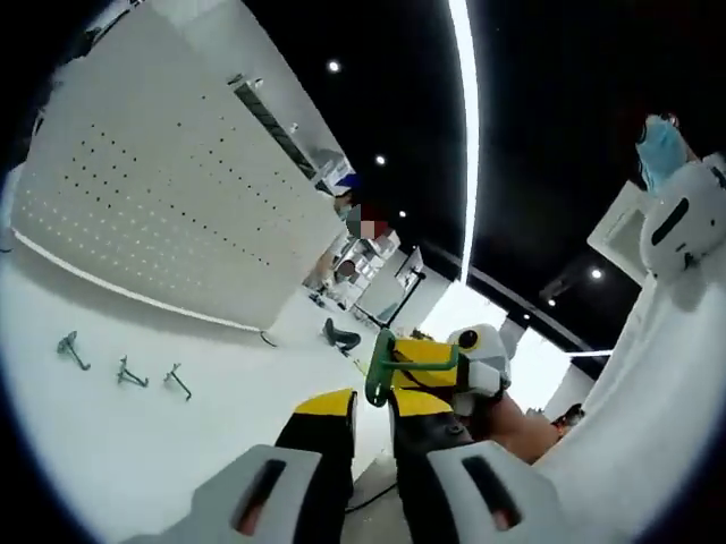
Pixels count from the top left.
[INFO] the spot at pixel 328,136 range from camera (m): 3.1
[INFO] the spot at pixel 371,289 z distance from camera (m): 5.5
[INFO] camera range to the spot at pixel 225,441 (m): 0.2
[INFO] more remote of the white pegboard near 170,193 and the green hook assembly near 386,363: white pegboard
